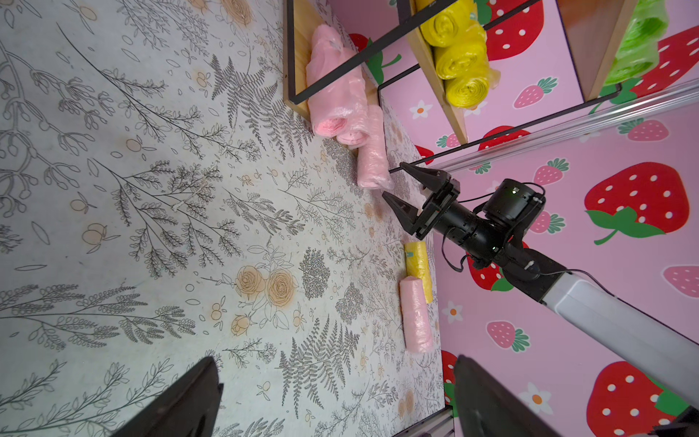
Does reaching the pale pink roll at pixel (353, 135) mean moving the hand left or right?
right
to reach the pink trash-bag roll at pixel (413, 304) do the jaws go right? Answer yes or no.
Yes
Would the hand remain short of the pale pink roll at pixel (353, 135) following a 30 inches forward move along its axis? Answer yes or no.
No
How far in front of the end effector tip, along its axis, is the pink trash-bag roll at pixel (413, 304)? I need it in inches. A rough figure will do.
12
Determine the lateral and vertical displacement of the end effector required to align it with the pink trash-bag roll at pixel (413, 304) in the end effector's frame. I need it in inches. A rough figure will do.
right 6 and down 10
